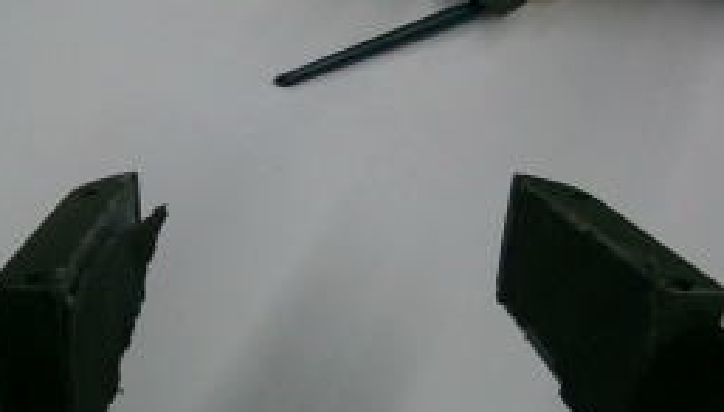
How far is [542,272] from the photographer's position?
3.80 inches

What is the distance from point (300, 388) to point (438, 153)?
10.4 centimetres

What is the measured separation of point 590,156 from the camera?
251 mm

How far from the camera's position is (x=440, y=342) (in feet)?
0.633

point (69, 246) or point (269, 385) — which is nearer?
point (69, 246)

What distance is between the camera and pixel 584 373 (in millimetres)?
87

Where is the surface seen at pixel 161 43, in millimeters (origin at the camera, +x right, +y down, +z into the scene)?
(-81, -66, 238)

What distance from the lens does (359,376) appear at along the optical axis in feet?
0.594

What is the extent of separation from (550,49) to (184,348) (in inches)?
8.09

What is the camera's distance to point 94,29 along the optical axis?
0.771ft

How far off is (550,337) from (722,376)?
22 millimetres

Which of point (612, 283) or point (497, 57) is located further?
point (497, 57)

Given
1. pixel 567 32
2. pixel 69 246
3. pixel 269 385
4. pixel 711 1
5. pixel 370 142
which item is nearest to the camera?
pixel 69 246

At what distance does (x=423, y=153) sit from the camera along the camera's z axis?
0.234 m

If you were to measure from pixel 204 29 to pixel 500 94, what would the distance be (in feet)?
0.412

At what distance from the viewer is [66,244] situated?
7.2cm

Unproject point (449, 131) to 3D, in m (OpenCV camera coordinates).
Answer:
(0.033, -0.029, 0.242)

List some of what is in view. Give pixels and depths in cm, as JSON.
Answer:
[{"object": "pencil", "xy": [378, 49], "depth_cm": 25.7}]
